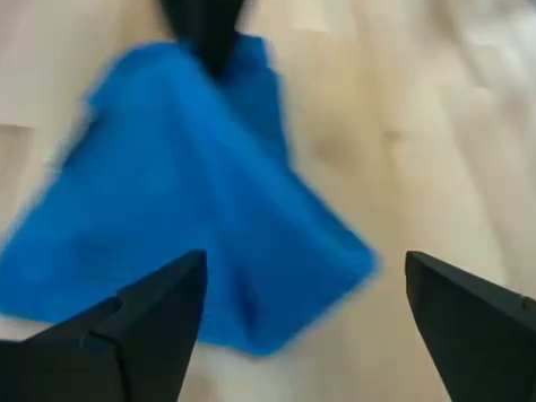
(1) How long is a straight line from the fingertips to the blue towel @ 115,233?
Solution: About 7.9 centimetres.
